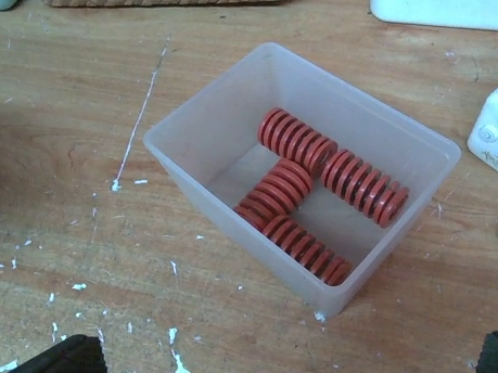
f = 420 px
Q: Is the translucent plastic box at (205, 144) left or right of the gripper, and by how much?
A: left by 58 mm
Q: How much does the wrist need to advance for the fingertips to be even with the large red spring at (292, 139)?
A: around 203 mm
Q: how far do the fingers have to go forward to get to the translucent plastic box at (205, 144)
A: around 194 mm
